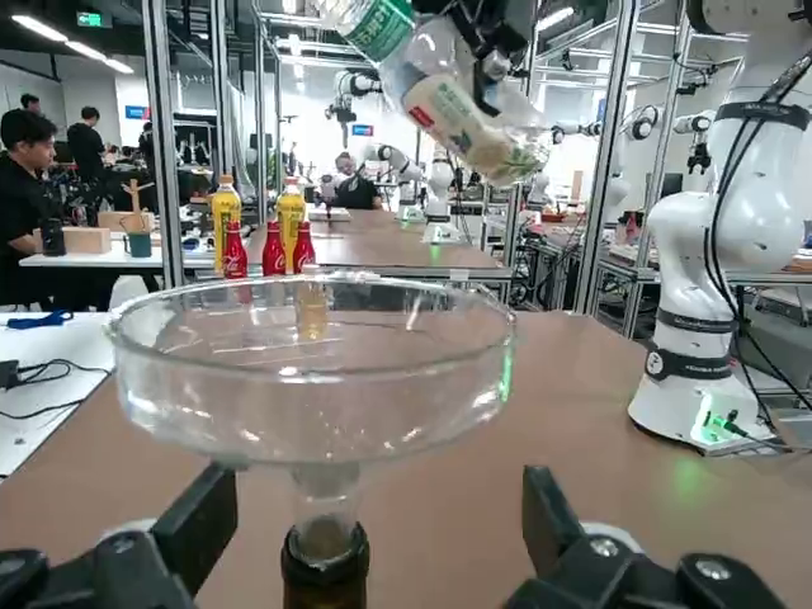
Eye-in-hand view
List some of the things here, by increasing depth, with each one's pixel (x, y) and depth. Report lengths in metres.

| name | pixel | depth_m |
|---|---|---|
| clear plastic funnel | [320, 378] | 0.110 |
| yellow juice bottle | [291, 204] | 1.050 |
| yellow juice bottle | [226, 202] | 1.081 |
| red bottle | [273, 251] | 1.081 |
| red bottle | [235, 256] | 1.122 |
| blue tool | [58, 317] | 1.204 |
| black cup | [52, 232] | 1.875 |
| wooden block | [78, 240] | 1.934 |
| dark green cup | [137, 245] | 1.935 |

